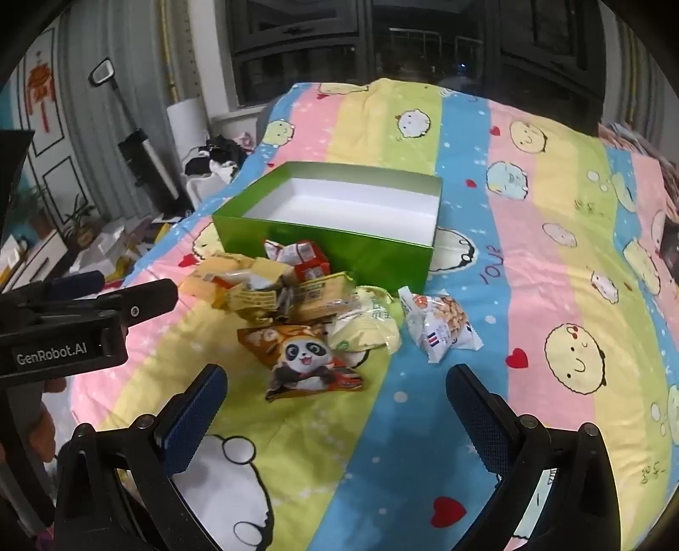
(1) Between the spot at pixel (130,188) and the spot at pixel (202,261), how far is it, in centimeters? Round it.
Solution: 172 centimeters.
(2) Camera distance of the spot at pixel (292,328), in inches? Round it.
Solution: 8 inches.
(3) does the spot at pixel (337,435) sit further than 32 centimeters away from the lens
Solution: No.
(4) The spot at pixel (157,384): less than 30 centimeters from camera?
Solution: Yes.
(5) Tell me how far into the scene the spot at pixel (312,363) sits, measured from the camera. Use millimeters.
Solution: 182 millimeters.
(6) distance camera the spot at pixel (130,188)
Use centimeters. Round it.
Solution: 131 centimeters.
